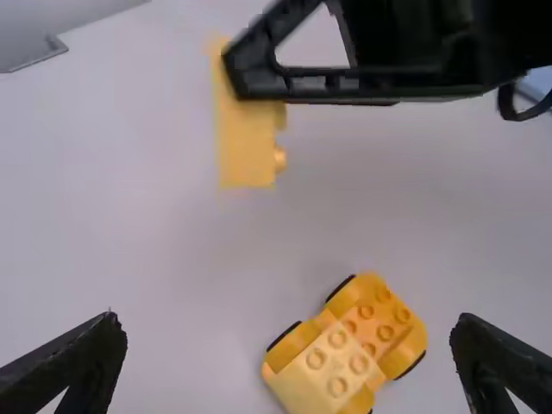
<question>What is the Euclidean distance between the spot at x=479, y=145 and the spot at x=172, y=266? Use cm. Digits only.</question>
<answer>30.5</answer>
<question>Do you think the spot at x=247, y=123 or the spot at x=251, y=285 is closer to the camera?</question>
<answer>spot at x=247, y=123</answer>
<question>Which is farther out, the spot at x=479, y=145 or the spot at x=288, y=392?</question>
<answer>spot at x=479, y=145</answer>
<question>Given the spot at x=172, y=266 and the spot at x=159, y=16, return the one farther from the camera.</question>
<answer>spot at x=159, y=16</answer>
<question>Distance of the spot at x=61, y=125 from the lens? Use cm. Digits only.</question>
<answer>28.5</answer>
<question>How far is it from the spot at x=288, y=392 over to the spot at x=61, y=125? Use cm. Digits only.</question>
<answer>27.8</answer>
